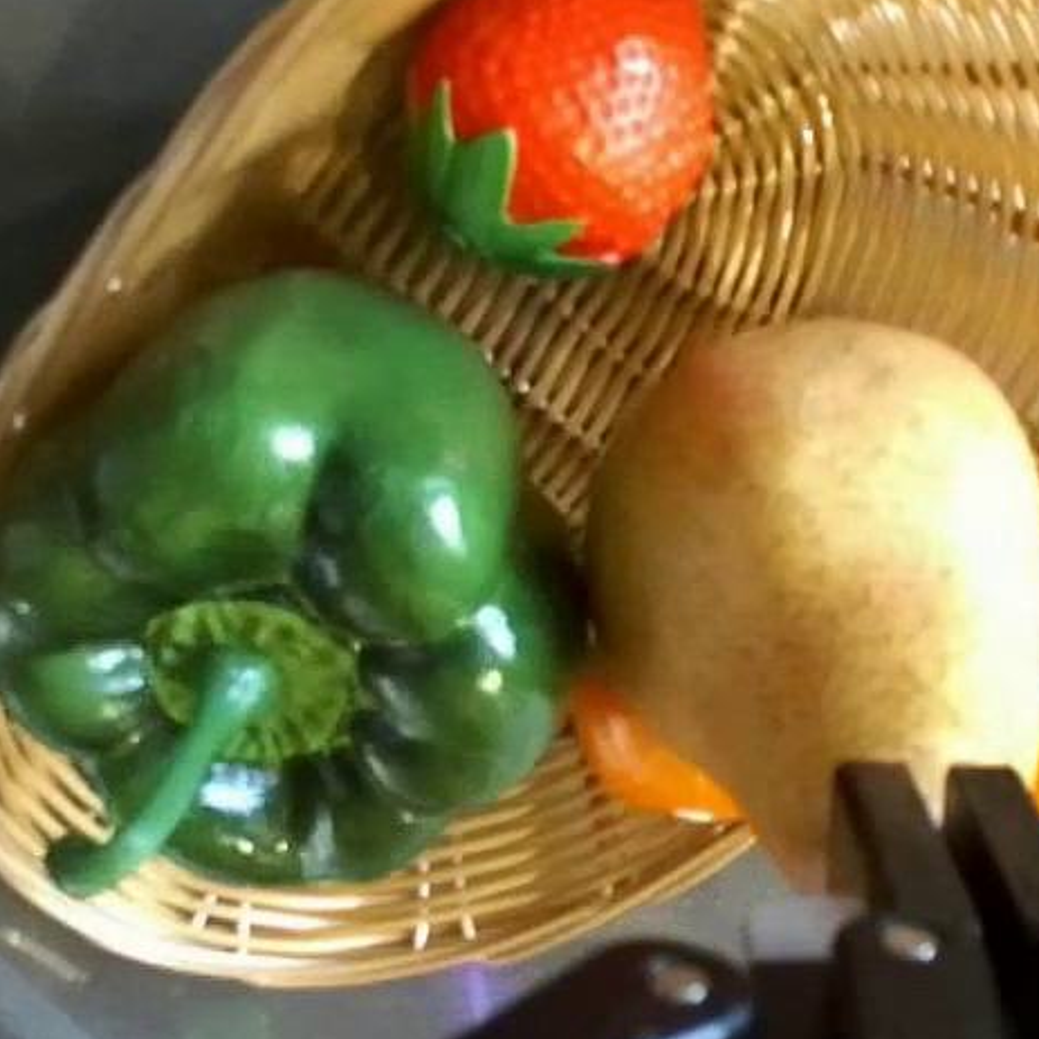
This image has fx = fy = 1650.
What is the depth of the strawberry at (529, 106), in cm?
23.5
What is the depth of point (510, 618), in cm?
22.5
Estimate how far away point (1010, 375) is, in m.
0.266
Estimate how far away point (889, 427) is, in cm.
19.4
